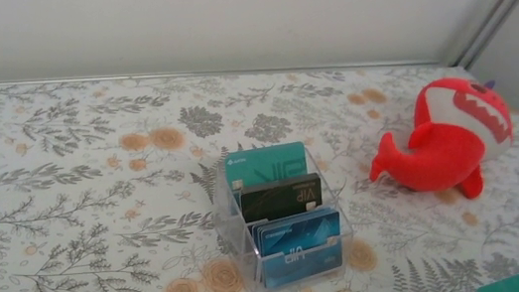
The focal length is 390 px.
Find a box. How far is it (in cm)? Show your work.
Position in the image: (289, 220)
Opposite edges: (242, 151), (310, 279)
Span in the image = √((310 − 242)² + (279 − 151)²) = 145 px
True span ≈ 13.5 cm
Distance from the camera = focal length × true span ÷ span in the image = 390 × 13.5 ÷ 145 = 36.3 cm
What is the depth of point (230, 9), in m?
0.578
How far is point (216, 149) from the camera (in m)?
0.475
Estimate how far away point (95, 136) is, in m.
0.456
